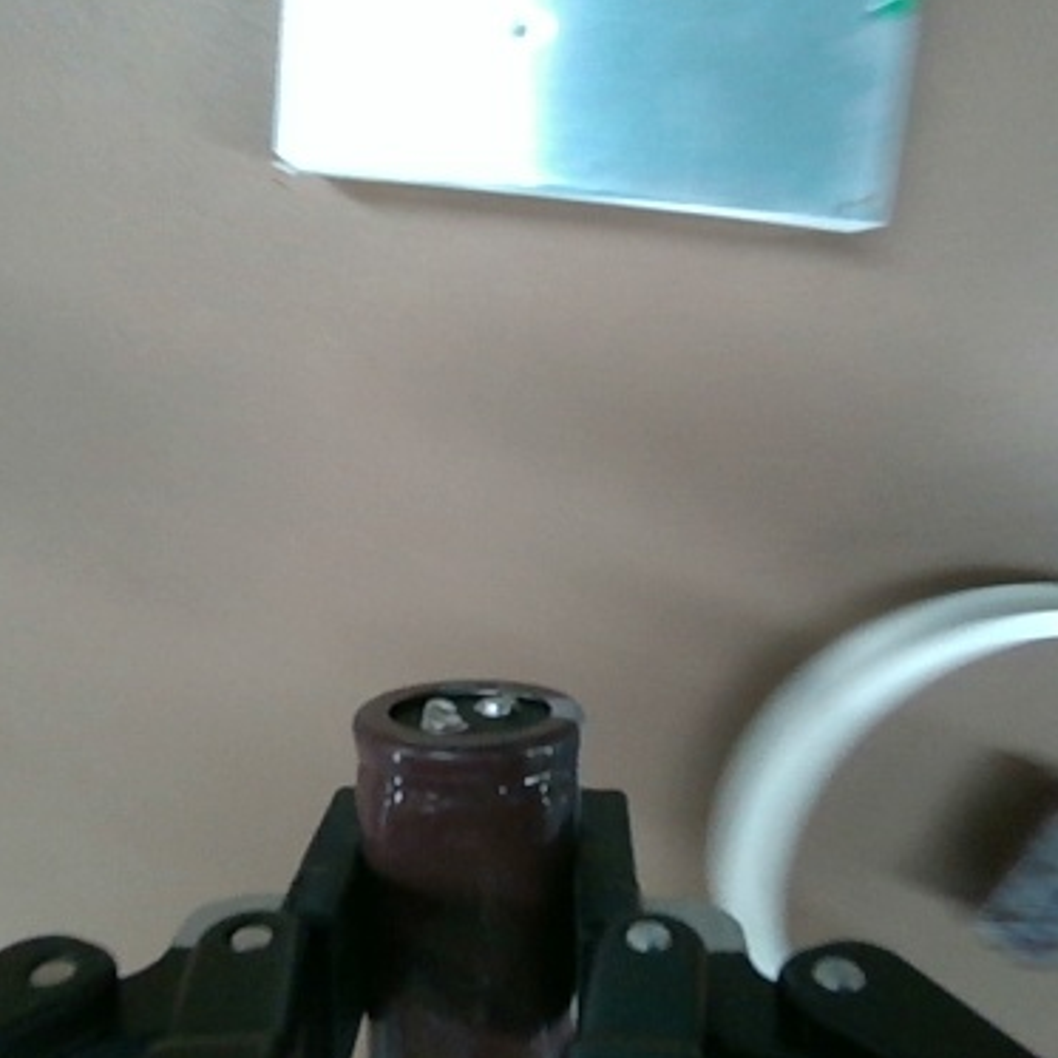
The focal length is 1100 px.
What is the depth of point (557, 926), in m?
0.132
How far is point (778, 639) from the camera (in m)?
0.301
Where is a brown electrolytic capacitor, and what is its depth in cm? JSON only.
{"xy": [469, 761], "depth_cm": 12.7}
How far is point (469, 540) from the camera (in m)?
0.296
